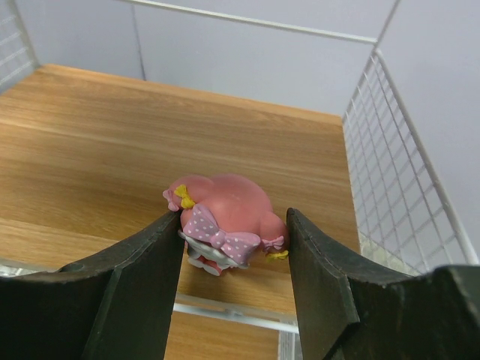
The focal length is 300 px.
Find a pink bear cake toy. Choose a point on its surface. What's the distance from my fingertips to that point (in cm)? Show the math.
Where the fingertips would meet: at (234, 215), depth ≈ 14.9 cm
Pink bear cake toy: at (229, 220), depth ≈ 11.5 cm
Forward = object depth - fingertip depth = 11.5 - 14.9 = -3.4 cm
Right of the fingertips ≈ -0.1 cm
Down from the fingertips ≈ -0.2 cm
Straight-line distance = √(forward² + right² + down²) = √((-3.4)² + (-0.1)² + (-0.2)²) = 3.4 cm
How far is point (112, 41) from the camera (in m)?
0.572
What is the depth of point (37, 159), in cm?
19.7
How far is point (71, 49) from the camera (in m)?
0.520
